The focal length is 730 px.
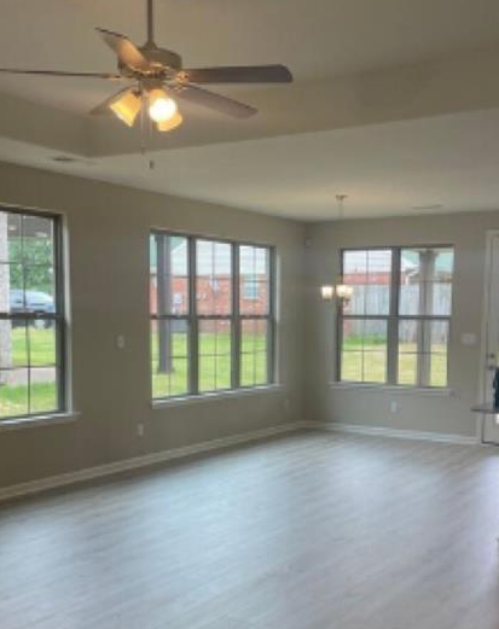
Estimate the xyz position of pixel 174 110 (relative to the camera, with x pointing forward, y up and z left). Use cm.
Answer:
(310, 84, 31)

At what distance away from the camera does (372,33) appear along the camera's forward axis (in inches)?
148

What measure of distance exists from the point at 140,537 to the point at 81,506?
3.14 feet

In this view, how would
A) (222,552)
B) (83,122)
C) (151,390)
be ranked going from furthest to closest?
(151,390) > (83,122) > (222,552)

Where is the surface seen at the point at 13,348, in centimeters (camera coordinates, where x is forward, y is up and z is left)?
(600, -28, 191)

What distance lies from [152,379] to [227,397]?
114 cm

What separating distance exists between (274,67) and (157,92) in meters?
0.48

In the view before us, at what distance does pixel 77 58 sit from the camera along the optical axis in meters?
4.25

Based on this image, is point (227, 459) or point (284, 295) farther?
point (284, 295)

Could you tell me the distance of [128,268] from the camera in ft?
22.6

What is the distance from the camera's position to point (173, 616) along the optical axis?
3.46 m

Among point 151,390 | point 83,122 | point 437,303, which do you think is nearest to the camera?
point 83,122

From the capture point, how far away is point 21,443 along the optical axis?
233 inches

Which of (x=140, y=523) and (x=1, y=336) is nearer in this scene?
(x=140, y=523)

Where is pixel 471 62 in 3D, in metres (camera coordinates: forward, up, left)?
(4.02, 1.36, -1.21)

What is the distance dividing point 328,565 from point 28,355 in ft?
10.5

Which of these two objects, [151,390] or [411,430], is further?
[411,430]

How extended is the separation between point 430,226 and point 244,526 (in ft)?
15.6

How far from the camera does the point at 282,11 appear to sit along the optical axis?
3.53 metres

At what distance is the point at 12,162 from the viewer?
5.85 metres

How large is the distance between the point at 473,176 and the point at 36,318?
377cm

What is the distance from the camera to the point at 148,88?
299cm

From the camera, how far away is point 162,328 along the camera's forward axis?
7.41 metres
